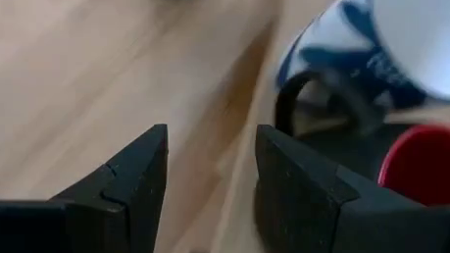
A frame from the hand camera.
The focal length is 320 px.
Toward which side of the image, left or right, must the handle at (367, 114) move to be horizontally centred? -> Left
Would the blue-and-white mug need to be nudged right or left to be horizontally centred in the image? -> Left
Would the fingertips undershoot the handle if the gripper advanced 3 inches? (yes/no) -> No
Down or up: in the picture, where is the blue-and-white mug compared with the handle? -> Up
